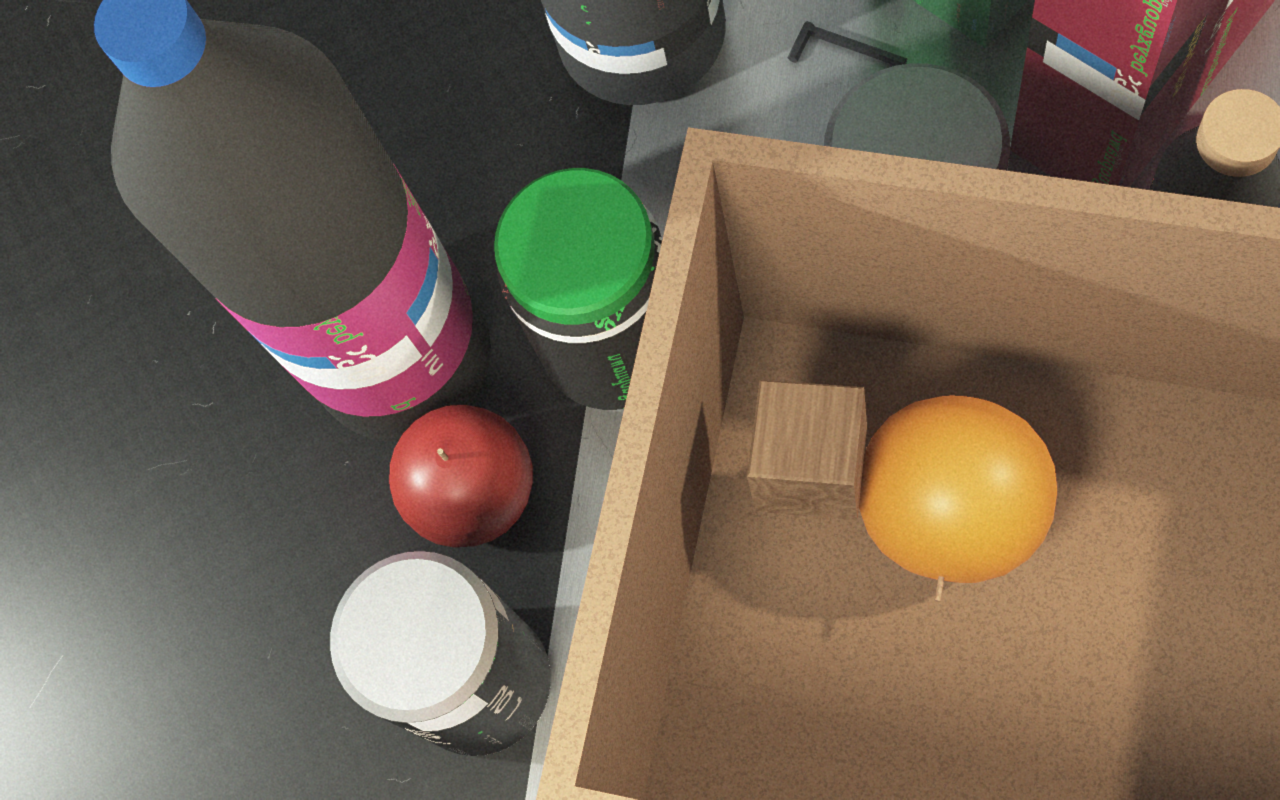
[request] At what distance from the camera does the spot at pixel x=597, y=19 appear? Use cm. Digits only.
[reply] 76.5
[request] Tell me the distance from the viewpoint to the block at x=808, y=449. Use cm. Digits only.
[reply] 67.8
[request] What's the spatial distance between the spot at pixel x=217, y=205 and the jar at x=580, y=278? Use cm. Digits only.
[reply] 16.2
